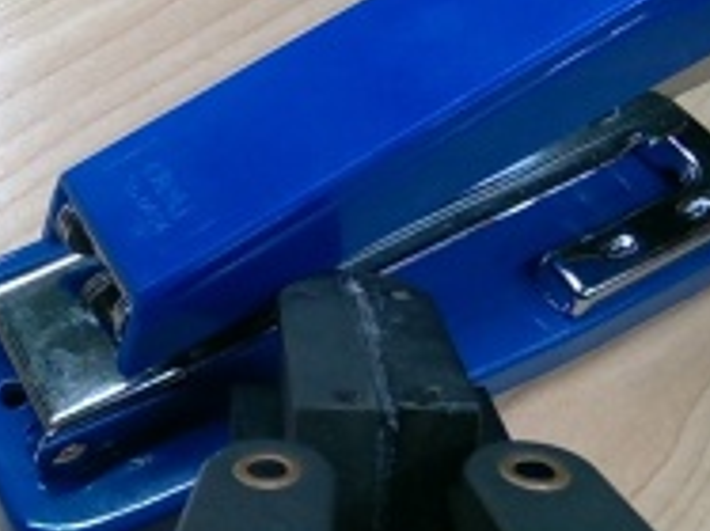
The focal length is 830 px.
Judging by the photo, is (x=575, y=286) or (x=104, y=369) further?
(x=575, y=286)

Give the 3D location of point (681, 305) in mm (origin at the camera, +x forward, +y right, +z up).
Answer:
(149, 56, -7)

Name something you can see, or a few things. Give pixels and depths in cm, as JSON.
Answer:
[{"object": "stapler", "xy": [373, 199], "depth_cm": 9.9}]

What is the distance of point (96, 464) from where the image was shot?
10.0 centimetres

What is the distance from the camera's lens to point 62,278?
0.357 feet

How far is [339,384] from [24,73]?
12.5 centimetres

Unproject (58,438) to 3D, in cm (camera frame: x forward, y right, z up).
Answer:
(9.5, -3.6, -2.1)

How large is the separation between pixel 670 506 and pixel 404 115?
71 mm

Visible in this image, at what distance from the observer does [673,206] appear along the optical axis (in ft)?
0.46

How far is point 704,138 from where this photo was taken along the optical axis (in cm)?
15.2

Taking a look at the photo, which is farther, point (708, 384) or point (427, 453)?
point (708, 384)

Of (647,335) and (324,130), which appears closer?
(324,130)

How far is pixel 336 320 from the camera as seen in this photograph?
78 millimetres

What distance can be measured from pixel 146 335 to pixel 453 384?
0.04 m

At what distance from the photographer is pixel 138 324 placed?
9.1 cm

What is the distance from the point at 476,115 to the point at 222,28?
9.6cm

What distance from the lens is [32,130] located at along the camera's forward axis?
15.1cm

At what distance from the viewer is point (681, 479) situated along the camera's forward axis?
127 mm
